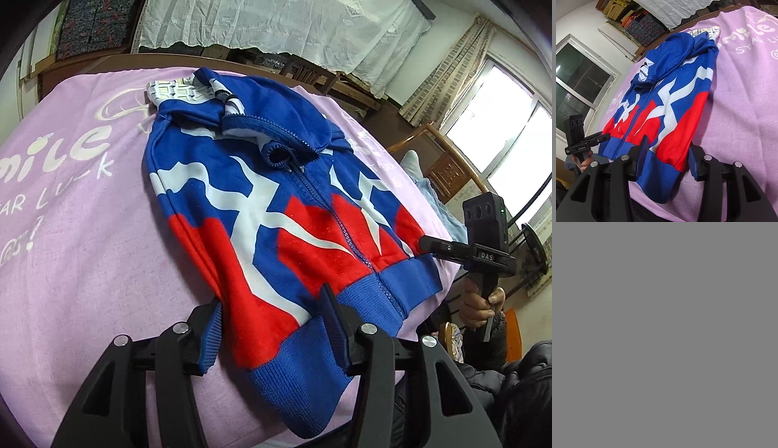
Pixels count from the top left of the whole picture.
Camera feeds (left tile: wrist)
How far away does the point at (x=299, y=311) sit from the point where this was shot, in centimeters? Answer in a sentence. The camera sees the point at (x=299, y=311) at a depth of 11.7 cm.
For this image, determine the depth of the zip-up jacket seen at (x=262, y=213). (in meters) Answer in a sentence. The zip-up jacket seen at (x=262, y=213) is at a depth of 0.169 m.
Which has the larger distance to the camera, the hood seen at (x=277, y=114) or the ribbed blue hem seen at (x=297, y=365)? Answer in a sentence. Of the hood seen at (x=277, y=114) and the ribbed blue hem seen at (x=297, y=365), the one with the larger depth is the hood.
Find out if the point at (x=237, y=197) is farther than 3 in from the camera Yes
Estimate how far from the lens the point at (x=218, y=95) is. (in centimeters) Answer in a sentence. Relative to the camera, the point at (x=218, y=95) sits at a depth of 23.2 cm.
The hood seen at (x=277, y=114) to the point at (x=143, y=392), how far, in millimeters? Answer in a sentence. The actual distance between the hood seen at (x=277, y=114) and the point at (x=143, y=392) is close to 313 mm.
